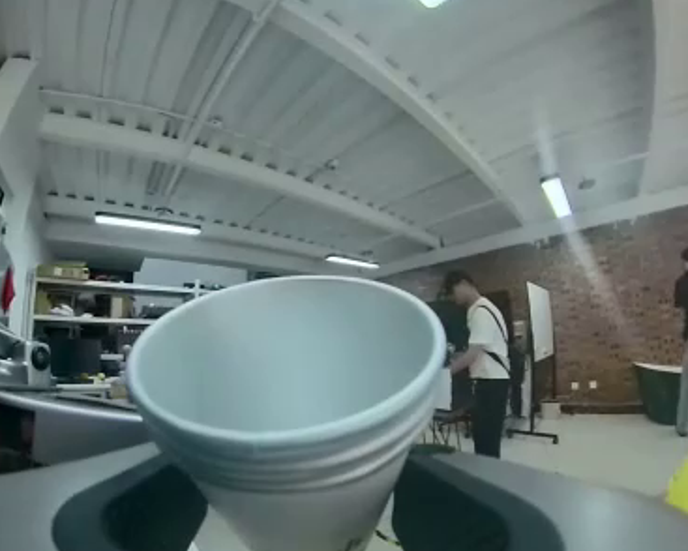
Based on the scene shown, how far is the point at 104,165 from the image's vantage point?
214.7 cm

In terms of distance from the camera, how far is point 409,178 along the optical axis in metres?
3.14

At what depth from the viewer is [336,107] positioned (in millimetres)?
2069

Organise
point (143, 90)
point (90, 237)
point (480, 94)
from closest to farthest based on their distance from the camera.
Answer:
1. point (143, 90)
2. point (480, 94)
3. point (90, 237)

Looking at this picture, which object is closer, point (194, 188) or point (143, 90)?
point (143, 90)

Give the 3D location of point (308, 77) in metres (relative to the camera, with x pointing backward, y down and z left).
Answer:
(-1.764, -1.369, 0.203)

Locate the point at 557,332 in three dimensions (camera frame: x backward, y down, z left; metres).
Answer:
(-3.507, 0.715, -2.980)

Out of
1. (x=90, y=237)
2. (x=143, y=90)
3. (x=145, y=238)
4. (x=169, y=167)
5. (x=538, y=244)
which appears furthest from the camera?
(x=538, y=244)

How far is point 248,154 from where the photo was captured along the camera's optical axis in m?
2.50

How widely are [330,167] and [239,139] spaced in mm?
928

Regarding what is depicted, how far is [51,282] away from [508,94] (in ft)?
15.15

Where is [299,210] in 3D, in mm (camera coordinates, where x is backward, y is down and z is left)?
(-3725, -870, 585)

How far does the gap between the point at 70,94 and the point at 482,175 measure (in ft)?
11.71

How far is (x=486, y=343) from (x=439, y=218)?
2653mm

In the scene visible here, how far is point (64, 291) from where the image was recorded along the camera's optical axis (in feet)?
8.07

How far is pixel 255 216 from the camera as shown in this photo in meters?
3.77

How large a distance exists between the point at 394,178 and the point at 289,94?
157.2 cm

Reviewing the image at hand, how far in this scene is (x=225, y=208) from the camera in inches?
135.48

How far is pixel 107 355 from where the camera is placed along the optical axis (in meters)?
2.39

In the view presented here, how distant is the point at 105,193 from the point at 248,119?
2.10m

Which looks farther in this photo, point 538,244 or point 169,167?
point 538,244

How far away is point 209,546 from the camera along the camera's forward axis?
40.76 inches

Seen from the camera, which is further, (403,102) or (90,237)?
(90,237)
